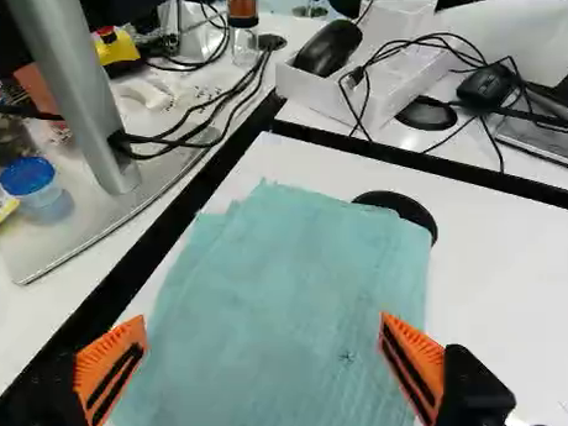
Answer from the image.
foreground pick, the blue-lidded jar located at (26, 178) vs the green towel located at (263, 387)	green towel
the blue-lidded jar located at (26, 178) estimated length (cm)	9.0
the blue-lidded jar located at (26, 178) real width (cm)	4.8
